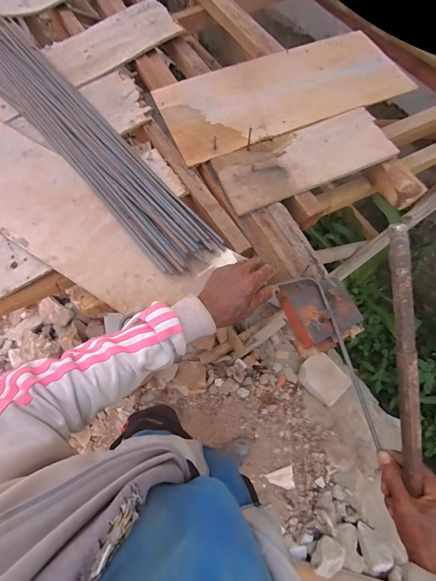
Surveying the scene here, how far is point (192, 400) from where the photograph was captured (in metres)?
1.412

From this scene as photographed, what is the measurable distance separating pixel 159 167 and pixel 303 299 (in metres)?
0.412

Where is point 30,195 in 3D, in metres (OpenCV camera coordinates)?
(-0.384, -0.194, 0.594)

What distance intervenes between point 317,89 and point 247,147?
0.830 feet

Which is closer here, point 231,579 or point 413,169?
point 231,579

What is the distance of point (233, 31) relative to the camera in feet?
2.816

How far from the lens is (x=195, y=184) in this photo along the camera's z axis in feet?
1.990

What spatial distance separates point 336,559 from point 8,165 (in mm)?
1621

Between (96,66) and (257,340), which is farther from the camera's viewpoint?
(257,340)

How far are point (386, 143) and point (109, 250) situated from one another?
609 millimetres

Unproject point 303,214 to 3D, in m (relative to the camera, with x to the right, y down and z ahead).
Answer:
(0.169, -0.151, 0.574)

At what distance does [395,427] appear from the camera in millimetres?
1400

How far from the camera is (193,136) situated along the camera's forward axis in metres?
0.636

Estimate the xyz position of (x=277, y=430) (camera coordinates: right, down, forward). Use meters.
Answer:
(0.275, 0.647, 1.347)

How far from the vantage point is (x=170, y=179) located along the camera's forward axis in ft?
2.009

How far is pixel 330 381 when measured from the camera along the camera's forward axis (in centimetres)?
128.6

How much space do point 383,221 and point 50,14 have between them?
1.355 m

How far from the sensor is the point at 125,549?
0.191 meters

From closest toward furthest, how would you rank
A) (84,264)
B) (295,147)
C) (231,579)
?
(231,579) → (84,264) → (295,147)

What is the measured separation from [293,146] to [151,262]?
394mm

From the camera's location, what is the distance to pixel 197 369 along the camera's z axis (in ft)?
4.574

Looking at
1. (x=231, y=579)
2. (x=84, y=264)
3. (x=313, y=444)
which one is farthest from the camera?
(x=313, y=444)
